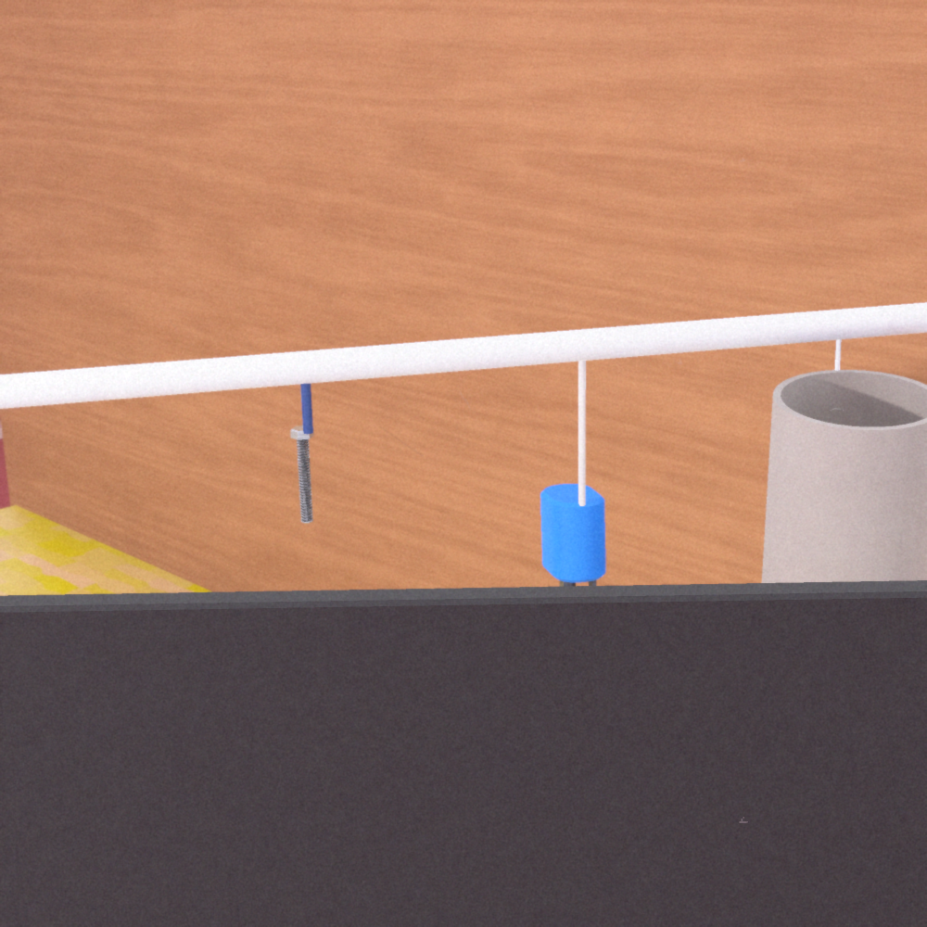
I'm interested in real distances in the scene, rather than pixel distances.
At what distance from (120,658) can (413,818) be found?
0.238ft

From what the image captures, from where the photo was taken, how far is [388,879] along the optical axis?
36.2 centimetres

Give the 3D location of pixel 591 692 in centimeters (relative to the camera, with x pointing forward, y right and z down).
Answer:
(34.7, 2.7, 4.9)

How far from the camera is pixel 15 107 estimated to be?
1515 mm

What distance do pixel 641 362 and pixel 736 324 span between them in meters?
0.381

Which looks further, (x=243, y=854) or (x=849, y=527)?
(x=849, y=527)

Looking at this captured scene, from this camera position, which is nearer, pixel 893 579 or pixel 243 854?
pixel 243 854

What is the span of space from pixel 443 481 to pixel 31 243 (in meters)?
0.579

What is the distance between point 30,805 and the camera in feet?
1.172

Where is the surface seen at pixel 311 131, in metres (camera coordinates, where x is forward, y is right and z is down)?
(1.212, -0.113, -0.248)

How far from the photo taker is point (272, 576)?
4.549ft

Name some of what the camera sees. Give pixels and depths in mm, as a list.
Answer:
- plug (573, 534): 662 mm
- bolt (304, 472): 631 mm

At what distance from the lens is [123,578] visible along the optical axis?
1.496 meters

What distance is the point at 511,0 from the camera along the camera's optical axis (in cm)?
103.9

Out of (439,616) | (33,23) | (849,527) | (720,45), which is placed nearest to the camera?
(439,616)

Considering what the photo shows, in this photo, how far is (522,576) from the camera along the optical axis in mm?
1157

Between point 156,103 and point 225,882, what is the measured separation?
3.546 ft

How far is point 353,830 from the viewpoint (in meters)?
0.358
